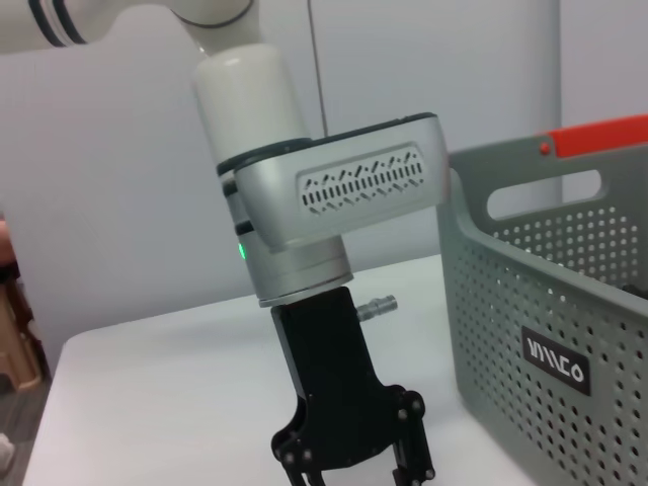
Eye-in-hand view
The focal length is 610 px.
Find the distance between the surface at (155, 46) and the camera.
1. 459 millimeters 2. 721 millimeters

2

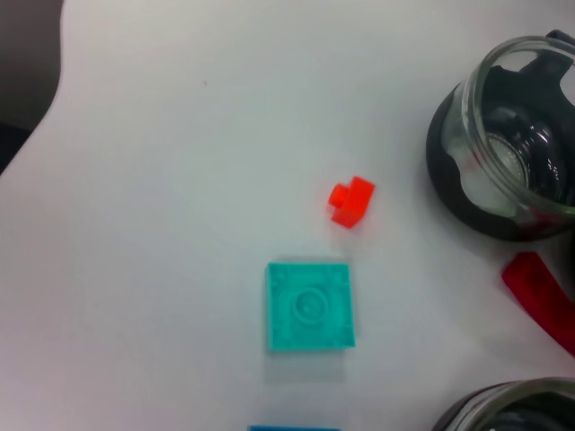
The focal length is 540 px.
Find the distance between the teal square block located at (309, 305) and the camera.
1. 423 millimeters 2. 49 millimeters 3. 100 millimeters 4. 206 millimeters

4

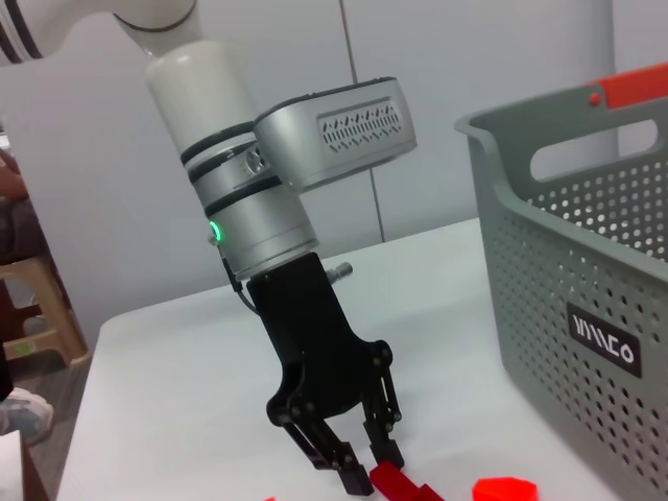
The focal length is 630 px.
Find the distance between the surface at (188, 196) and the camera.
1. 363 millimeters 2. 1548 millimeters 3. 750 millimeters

3

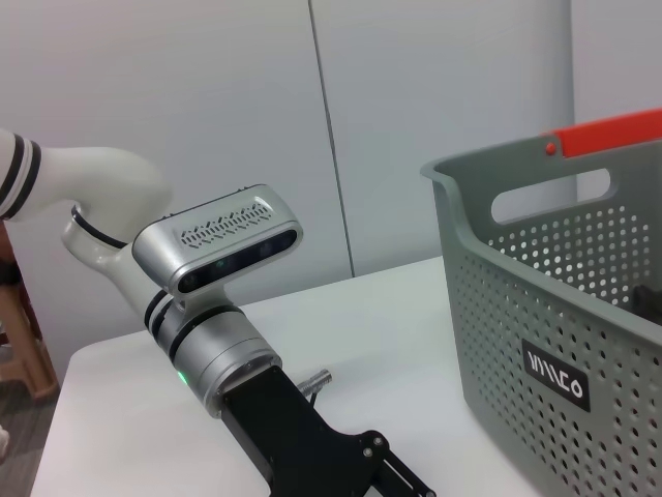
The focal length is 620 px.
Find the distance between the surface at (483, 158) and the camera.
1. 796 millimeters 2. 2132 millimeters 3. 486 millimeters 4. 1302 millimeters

3

